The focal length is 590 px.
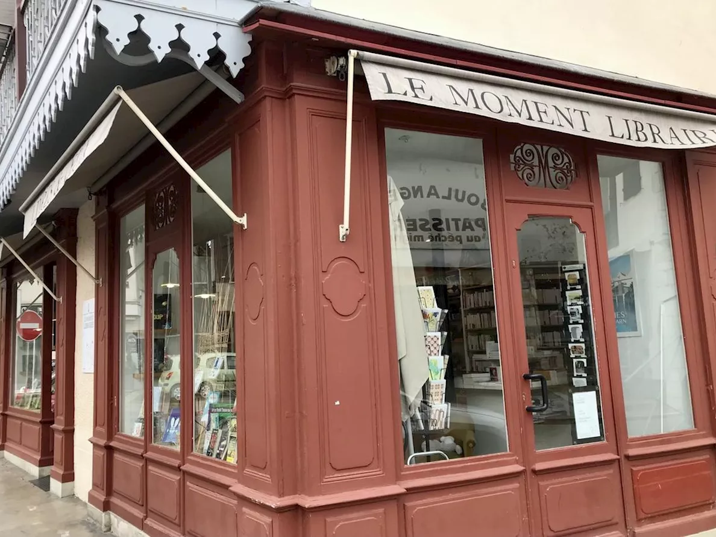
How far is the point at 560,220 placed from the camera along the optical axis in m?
4.90

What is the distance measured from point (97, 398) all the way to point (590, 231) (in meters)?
5.40

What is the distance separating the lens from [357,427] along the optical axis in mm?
3606

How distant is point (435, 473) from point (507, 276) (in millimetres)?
1532

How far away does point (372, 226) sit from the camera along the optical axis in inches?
153

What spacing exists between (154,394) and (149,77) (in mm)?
2982

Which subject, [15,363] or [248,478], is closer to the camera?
[248,478]

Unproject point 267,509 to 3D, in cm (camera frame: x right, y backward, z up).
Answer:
(-54, -350, -143)

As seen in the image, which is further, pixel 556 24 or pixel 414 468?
pixel 556 24

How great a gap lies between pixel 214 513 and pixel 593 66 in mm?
4812

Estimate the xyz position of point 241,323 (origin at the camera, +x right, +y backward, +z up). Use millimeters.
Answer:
(-791, -4002, -376)

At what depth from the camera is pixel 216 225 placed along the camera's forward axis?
4.83 m

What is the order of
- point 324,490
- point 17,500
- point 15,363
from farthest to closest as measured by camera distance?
point 15,363, point 17,500, point 324,490

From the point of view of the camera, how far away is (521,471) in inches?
164

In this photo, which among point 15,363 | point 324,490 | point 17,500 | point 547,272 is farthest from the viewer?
point 15,363

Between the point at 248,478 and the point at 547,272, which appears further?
the point at 547,272

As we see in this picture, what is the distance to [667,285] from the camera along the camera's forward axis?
5.40 m

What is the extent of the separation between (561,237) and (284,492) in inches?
118

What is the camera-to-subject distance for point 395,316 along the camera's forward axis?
13.3 ft

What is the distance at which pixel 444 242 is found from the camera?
4564mm

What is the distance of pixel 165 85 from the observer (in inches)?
163

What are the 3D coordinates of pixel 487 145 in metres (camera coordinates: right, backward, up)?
(1.01, -4.63, 0.96)

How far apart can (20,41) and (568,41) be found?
5.39 m
